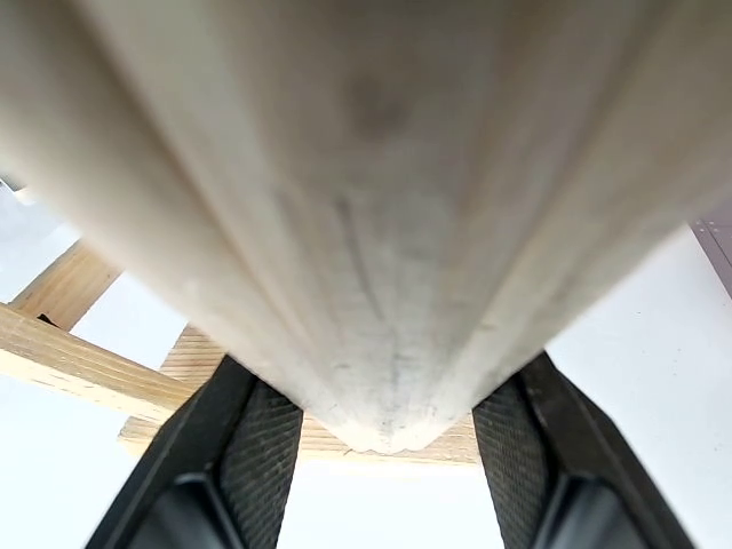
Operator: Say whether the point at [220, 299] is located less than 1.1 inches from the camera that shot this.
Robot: nope
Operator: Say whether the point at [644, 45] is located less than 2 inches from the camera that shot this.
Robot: yep
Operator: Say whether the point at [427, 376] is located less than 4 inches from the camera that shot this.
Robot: yep
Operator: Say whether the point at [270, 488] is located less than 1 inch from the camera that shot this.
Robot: nope
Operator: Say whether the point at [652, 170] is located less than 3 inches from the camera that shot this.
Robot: yep
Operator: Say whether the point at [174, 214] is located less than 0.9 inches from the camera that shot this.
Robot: nope
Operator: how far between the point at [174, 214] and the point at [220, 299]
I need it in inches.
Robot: 0.6 inches
